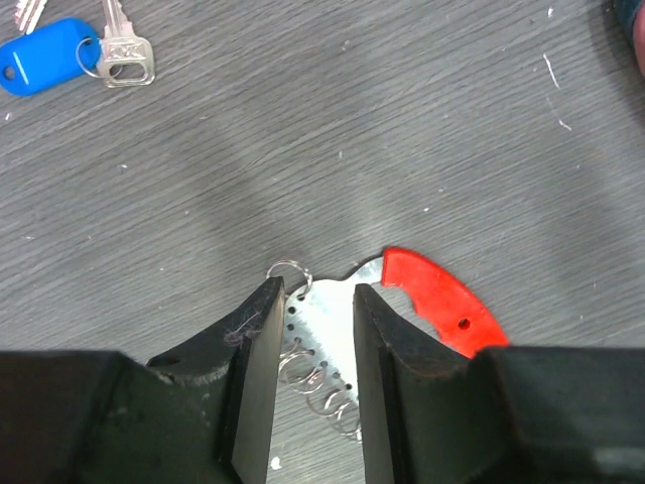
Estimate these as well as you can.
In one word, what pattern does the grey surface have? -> Woodgrain
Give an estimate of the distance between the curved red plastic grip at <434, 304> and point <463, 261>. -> 2.7 cm
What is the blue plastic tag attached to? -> The blue tag is attached to a ring with metal keys.
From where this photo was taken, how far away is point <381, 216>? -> 19.8 cm
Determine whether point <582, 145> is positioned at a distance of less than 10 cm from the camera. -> no
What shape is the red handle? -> The red handle is a curved arc.
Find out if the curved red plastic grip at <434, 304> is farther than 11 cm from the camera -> yes
